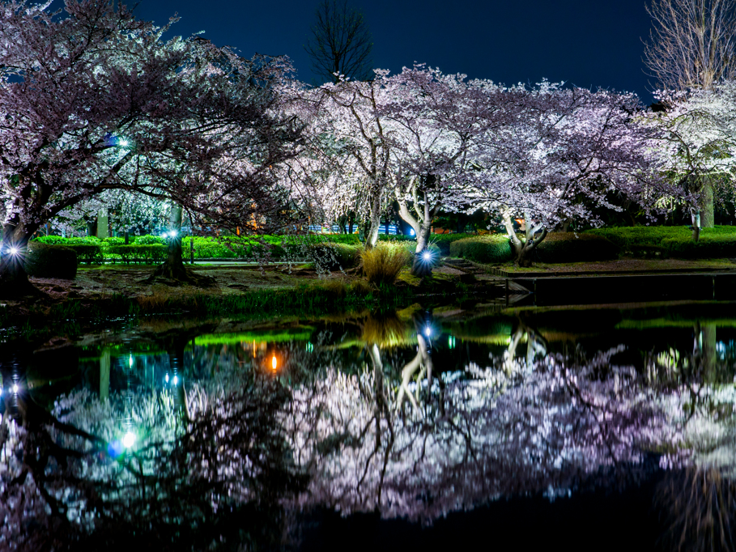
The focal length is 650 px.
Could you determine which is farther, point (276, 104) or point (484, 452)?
point (276, 104)

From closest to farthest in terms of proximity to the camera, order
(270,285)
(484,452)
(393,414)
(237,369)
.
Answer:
(484,452), (393,414), (237,369), (270,285)

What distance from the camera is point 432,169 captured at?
2087 centimetres

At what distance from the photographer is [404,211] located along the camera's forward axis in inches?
927

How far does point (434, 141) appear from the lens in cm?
2189

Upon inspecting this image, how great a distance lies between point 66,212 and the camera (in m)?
20.2

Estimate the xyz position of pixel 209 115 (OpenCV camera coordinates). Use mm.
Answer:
(-3196, -3238, 13190)

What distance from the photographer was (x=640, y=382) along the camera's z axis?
6887 mm

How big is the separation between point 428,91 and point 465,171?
308 centimetres

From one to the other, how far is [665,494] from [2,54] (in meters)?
14.4

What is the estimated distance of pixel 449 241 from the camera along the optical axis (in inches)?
1500

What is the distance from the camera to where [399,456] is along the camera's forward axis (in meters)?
4.54

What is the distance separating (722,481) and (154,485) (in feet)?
11.4

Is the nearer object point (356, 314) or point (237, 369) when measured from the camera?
point (237, 369)

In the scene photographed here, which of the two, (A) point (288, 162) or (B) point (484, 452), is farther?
(A) point (288, 162)

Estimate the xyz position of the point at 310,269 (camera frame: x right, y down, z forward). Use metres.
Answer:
(-2.18, -0.23, 24.77)

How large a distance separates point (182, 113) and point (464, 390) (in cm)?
880

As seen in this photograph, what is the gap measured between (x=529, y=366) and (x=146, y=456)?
4.92 m

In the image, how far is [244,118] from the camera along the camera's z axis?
43.9 feet

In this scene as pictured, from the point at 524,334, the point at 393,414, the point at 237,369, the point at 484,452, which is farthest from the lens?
the point at 524,334

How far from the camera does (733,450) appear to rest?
4.54 meters

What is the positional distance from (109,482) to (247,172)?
10.2m

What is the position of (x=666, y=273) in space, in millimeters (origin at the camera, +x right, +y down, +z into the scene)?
(12603, -120, 27461)
